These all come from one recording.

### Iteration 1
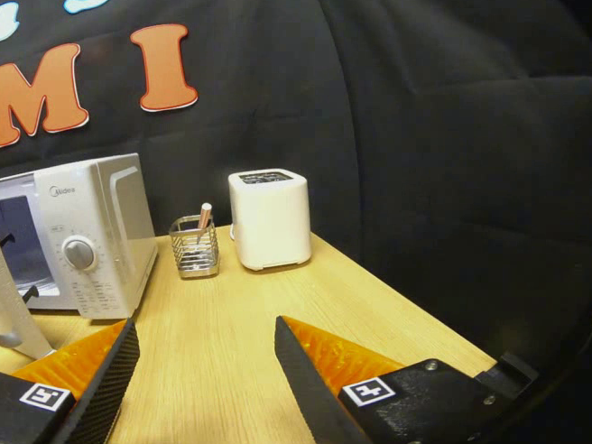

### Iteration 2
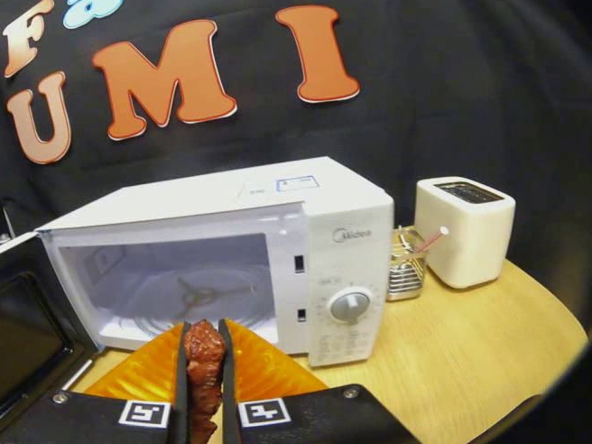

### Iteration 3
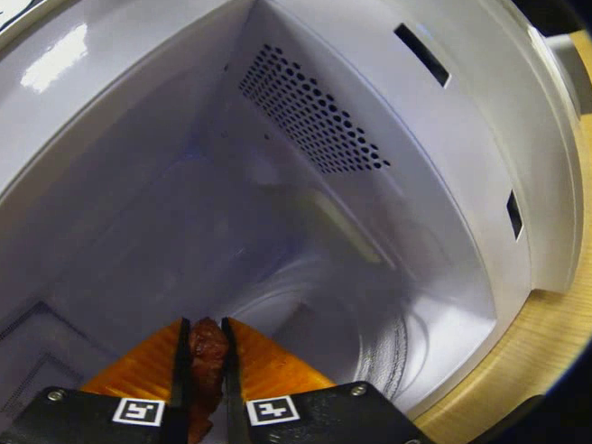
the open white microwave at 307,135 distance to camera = 0.110 m
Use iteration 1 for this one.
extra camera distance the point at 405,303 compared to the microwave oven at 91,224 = 0.082 m
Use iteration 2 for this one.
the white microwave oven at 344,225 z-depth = 0.244 m
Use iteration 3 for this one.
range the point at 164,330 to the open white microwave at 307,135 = 0.114 m
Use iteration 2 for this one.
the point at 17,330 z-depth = 0.189 m
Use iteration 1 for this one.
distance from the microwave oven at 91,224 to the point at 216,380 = 0.232 m
